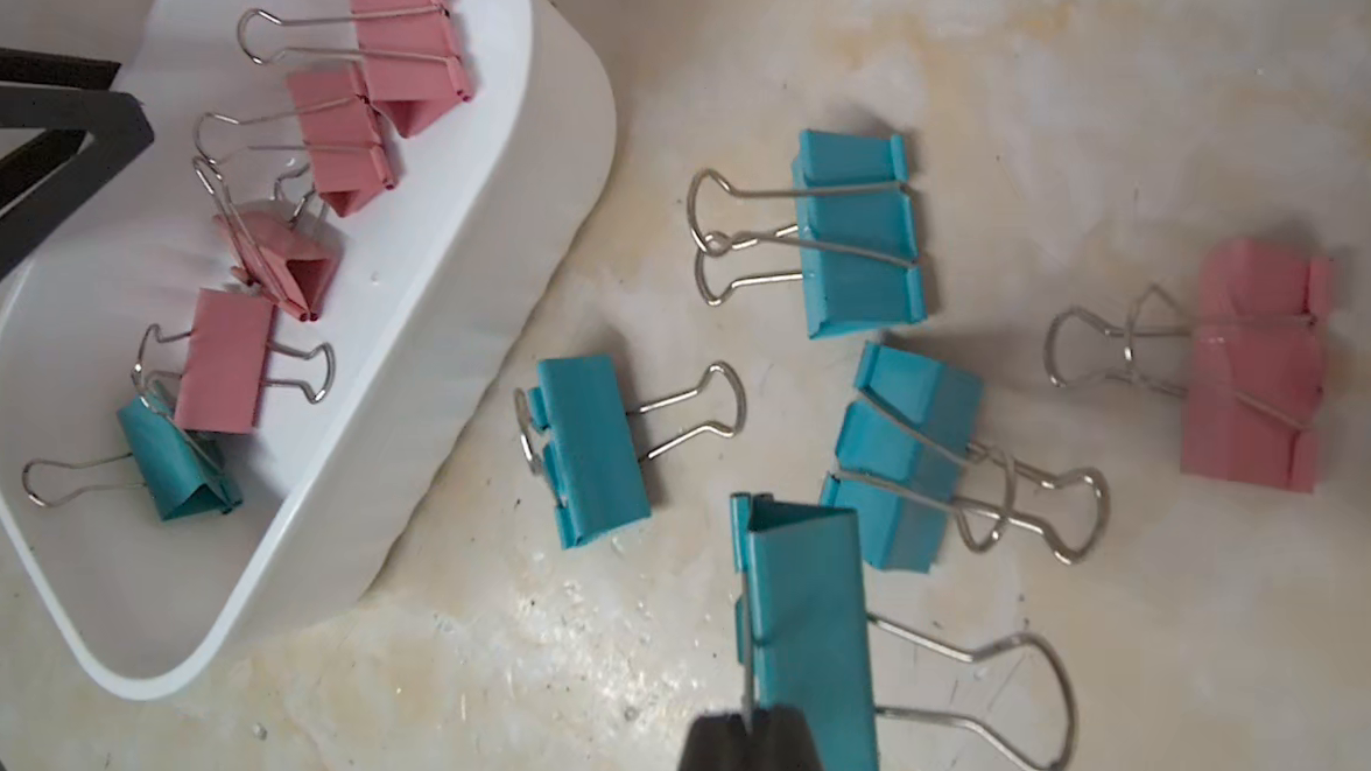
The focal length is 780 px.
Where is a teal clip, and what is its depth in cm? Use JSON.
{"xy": [852, 231], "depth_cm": 21.2}
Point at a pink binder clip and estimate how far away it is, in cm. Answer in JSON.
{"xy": [231, 333], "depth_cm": 30.4}
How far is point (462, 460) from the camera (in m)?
0.276
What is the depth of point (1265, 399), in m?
0.174
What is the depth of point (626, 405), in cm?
25.3
